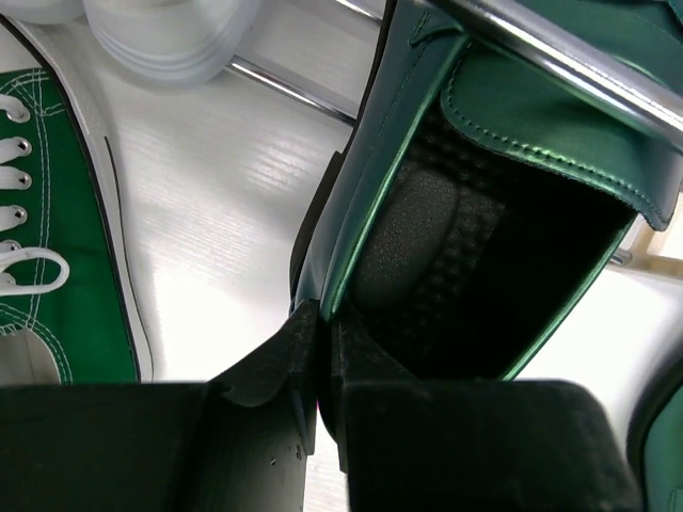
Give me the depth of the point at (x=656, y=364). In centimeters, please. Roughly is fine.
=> Estimated at 32 cm.
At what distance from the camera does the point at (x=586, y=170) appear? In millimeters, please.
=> It's roughly 95 mm from the lens.
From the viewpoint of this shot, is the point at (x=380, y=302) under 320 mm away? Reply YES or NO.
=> YES.
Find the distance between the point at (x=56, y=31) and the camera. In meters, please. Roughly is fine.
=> The point at (x=56, y=31) sits about 0.23 m away.
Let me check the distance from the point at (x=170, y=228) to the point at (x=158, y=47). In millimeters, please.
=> Close to 114 mm.
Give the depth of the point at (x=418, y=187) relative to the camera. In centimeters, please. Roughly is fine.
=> I'd estimate 18 cm.
